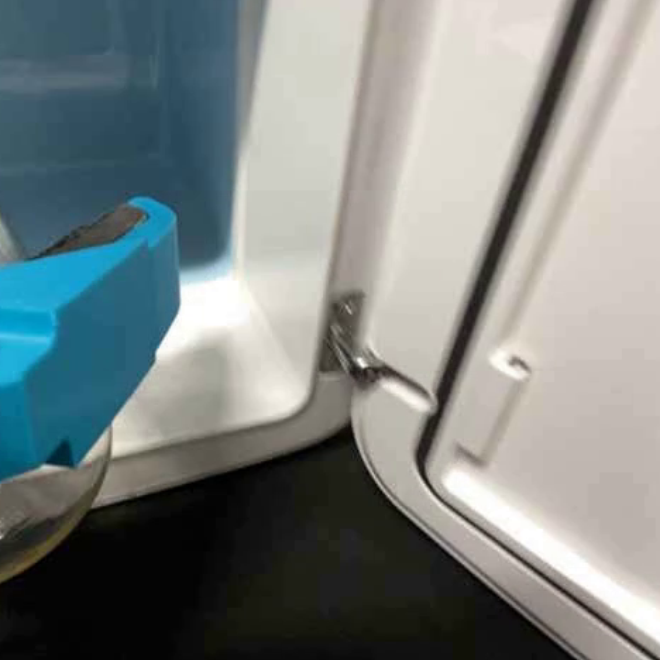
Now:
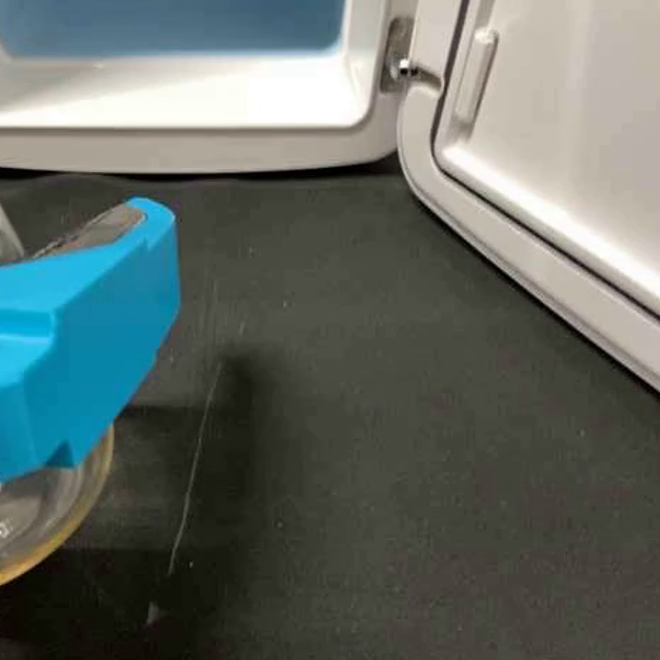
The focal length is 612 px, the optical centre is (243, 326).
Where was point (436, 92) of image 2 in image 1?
[423, 404]
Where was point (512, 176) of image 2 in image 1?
[567, 544]
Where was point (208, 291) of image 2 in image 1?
out of view
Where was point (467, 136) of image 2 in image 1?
[478, 471]
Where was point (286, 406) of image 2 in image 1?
out of view
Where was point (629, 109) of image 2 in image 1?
out of view
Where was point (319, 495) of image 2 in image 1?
out of view
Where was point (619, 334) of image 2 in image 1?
out of view
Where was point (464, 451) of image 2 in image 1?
out of view
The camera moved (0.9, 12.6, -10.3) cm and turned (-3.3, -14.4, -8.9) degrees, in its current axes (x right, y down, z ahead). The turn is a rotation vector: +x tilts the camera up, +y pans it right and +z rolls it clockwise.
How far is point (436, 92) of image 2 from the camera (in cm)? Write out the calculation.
Same point in image 1: (423, 404)
Lens distortion: small
Without the rotation = (423, 404) rotated by (3.3, 14.4, 8.9) degrees = (591, 418)
Parallax in y = 418 - 92 = 326 px
Pixels from centre = 418 - 326 = 92 px
Depth = (focal length · move down - pixels from centre · move ahead) / parallax = (612 · 12.6 - 92 · (-10.3)) / 326 = (7711.2 - (-947.6)) / 326 = 8658.8 / 326 = 26.6 cm
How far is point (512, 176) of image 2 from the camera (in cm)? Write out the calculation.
Same point in image 1: (567, 544)
Lens distortion: small
Without the rotation = (567, 544) rotated by (3.3, 14.4, 8.9) degrees = (743, 608)
Parallax in y = 608 - 176 = 432 px
Pixels from centre = 608 - 326 = 282 px
Depth = (focal length · move down - pixels from centre · move ahead) / parallax = (612 · 12.6 - 282 · (-10.3)) / 432 = (7711.2 - (-2904.6)) / 432 = 10615.8 / 432 = 24.6 cm
